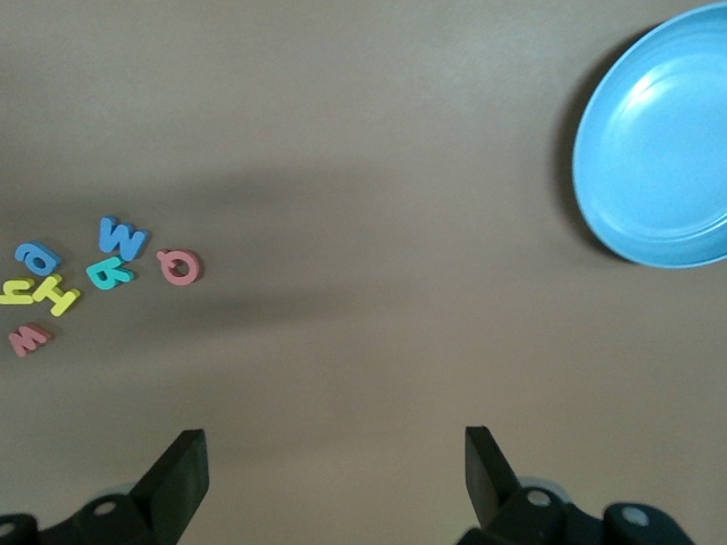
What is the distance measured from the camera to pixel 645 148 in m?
0.360

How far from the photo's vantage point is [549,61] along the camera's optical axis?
1.125 ft

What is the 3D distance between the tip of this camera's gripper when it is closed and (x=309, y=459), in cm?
34.5

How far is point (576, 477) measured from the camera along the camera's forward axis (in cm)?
48.1

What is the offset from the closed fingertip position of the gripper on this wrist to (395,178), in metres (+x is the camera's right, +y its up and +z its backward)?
(0.036, 0.141, -0.210)

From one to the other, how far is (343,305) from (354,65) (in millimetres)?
207

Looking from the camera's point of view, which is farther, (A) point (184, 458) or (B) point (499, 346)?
(B) point (499, 346)

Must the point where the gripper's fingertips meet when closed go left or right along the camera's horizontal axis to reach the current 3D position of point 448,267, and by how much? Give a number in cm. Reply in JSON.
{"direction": "right", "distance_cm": 8.5}

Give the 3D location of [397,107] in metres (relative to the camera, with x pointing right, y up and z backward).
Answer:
(0.025, 0.135, -0.355)

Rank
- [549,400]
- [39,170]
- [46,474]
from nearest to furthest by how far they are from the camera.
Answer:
[39,170] < [549,400] < [46,474]

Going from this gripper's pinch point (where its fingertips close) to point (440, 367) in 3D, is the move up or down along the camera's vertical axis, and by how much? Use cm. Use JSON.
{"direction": "down", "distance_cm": 3.2}

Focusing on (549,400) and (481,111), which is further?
(549,400)

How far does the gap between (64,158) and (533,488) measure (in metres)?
0.424

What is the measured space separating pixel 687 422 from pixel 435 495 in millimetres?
277

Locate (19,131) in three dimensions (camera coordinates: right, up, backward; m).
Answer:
(-0.287, 0.119, -0.362)

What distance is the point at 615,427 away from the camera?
18.03 inches

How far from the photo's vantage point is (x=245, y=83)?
349 mm

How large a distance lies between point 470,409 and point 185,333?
11.61 inches

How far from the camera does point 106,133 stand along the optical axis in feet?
1.188

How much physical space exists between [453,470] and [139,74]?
484 millimetres

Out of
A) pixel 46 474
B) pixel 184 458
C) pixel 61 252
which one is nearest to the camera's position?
pixel 184 458

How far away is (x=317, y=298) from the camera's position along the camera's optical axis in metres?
0.410

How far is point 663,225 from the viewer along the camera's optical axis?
379 mm

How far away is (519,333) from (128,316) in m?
0.375

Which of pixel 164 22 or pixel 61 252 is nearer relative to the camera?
pixel 164 22

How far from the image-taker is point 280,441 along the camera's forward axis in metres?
0.466

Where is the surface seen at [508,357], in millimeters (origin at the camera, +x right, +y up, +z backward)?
(140, -82, -431)
